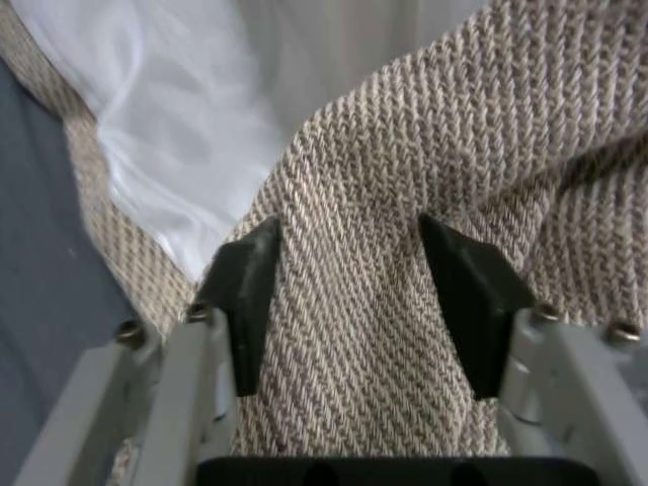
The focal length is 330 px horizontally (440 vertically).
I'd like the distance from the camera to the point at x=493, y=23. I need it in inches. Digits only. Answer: 5
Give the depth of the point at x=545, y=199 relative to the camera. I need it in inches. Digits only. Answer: 6
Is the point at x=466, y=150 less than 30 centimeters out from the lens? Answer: yes
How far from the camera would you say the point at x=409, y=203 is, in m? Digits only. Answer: 0.13
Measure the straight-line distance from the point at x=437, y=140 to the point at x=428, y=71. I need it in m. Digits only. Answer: 0.02
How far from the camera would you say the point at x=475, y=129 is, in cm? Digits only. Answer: 12
